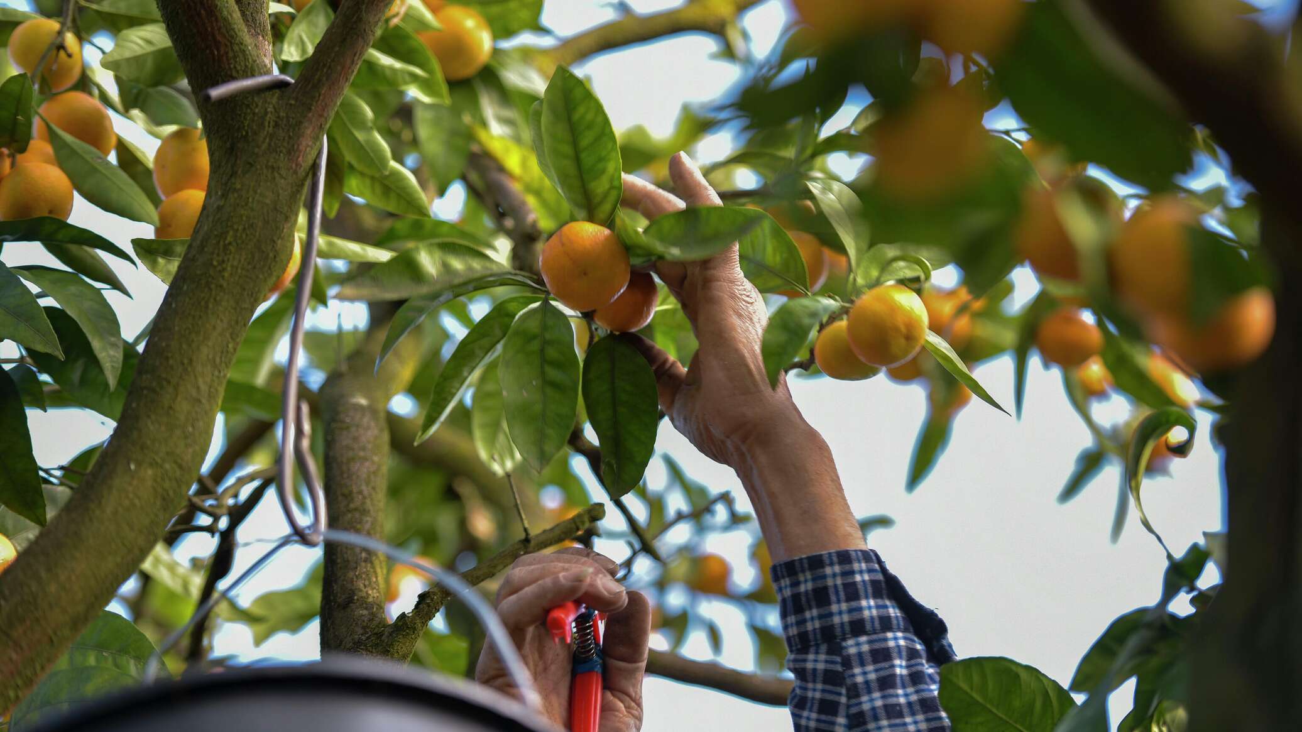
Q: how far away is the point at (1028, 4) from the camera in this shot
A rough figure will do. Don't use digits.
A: Sixty-seven centimetres
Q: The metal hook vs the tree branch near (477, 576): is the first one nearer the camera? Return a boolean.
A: True
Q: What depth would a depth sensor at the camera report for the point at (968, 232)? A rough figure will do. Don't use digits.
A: Sixty-six centimetres
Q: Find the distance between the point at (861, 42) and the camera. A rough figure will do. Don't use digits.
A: Sixty-five centimetres
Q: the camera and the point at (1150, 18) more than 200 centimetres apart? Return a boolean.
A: False
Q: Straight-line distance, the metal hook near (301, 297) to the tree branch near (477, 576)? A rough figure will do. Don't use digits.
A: Thirty-four centimetres
